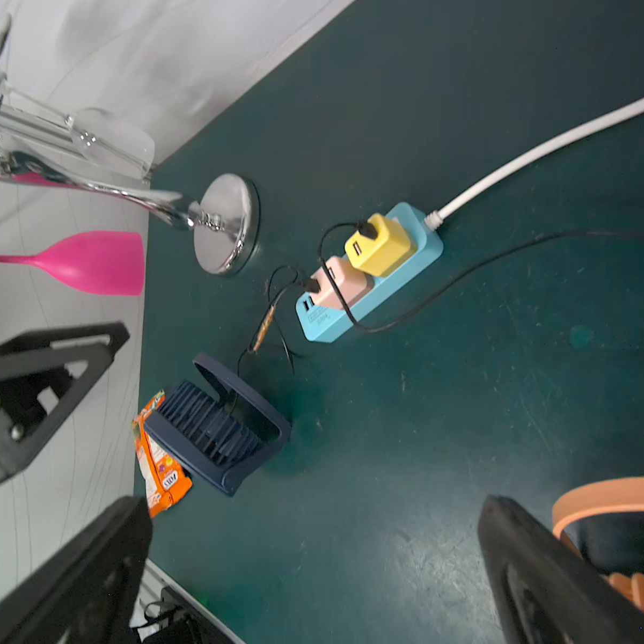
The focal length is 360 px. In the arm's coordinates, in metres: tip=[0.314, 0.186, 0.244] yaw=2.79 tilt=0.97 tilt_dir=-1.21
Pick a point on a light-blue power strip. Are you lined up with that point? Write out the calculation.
Light-blue power strip: at (325, 323)
Spot straight below the gripper: (524, 447)
Offset right in the picture ≈ -0.162 m
Offset up in the picture ≈ 0.102 m
Picture right, in the arm's axes = (cos(yaw), sin(yaw)) = (cos(2.79), sin(2.79)) = (-0.939, 0.344)
Picture up, in the arm's axes = (-sin(yaw), cos(yaw)) = (-0.344, -0.939)
Move = offset right × picture right + offset up × picture up = -0.162 × (-0.939, 0.344) + 0.102 × (-0.344, -0.939) = (0.117, -0.152) m
New position = tip + move = (0.314, 0.186) + (0.117, -0.152) = (0.431, 0.034) m
Distance to move = √(0.117² + (-0.152)²) = 0.192 m
Lined up (within 0.02 m)? 0.192 ≥ 0.02, so no
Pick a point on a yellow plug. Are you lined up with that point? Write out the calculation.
Yellow plug: at (379, 256)
Spot straight below the gripper: (524, 447)
Offset right in the picture ≈ -0.073 m
Offset up in the picture ≈ 0.136 m
Picture right, in the arm's axes = (cos(yaw), sin(yaw)) = (cos(2.79), sin(2.79)) = (-0.939, 0.344)
Picture up, in the arm's axes = (-sin(yaw), cos(yaw)) = (-0.344, -0.939)
Move = offset right × picture right + offset up × picture up = -0.073 × (-0.939, 0.344) + 0.136 × (-0.344, -0.939) = (0.022, -0.153) m
New position = tip + move = (0.314, 0.186) + (0.022, -0.153) = (0.336, 0.033) m
Distance to move = √(0.022² + (-0.153)²) = 0.155 m
Lined up (within 0.02 m)? 0.155 ≥ 0.02, so no
